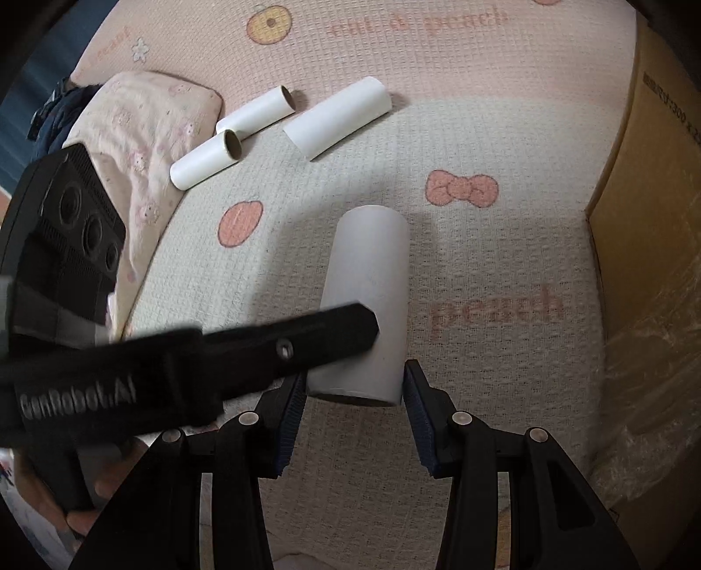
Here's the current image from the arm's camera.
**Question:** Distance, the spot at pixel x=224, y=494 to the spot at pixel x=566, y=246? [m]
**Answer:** ~0.170 m

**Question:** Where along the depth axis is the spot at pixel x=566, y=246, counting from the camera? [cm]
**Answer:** Approximately 10.5 cm.

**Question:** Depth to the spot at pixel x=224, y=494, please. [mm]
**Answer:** 44 mm or so.

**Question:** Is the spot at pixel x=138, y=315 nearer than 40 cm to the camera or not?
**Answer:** yes

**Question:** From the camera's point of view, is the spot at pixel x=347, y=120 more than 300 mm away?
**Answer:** no

